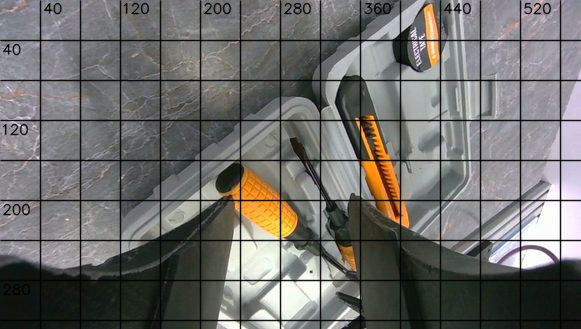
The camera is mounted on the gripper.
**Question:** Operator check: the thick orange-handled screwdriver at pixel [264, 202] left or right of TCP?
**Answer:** left

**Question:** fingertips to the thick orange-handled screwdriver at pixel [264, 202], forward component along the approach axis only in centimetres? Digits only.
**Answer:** 0.7

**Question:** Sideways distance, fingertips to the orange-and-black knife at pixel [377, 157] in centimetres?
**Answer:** right 6.1

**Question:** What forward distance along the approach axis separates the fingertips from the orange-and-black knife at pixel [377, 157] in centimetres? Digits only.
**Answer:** 5.9

